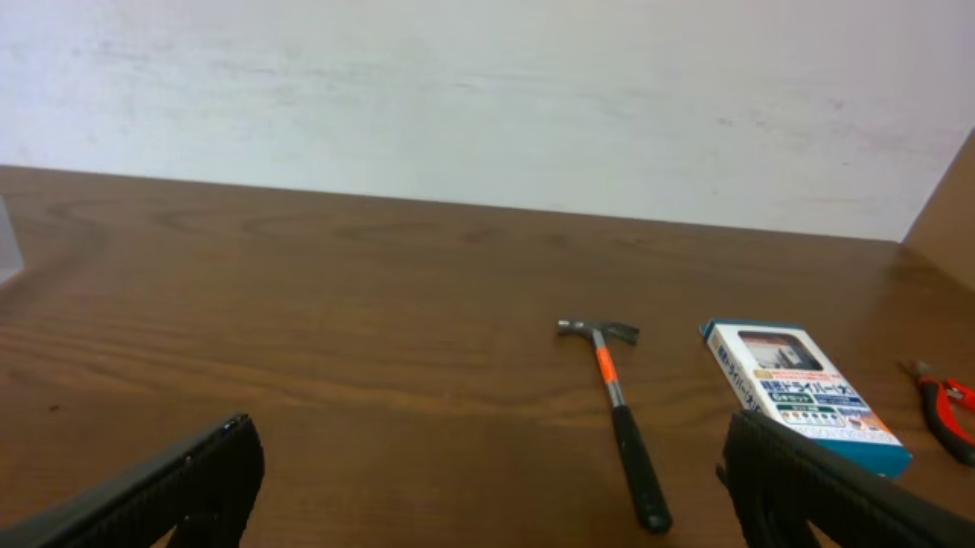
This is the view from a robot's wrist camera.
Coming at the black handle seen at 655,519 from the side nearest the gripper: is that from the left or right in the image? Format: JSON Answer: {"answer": "left"}
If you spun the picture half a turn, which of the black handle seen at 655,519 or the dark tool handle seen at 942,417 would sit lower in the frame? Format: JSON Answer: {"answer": "the dark tool handle"}
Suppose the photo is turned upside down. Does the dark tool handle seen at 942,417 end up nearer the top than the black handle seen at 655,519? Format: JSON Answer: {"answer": "no"}
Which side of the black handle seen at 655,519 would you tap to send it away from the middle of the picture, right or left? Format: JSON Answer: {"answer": "left"}
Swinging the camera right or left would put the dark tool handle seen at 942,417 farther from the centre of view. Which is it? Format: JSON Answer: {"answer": "left"}
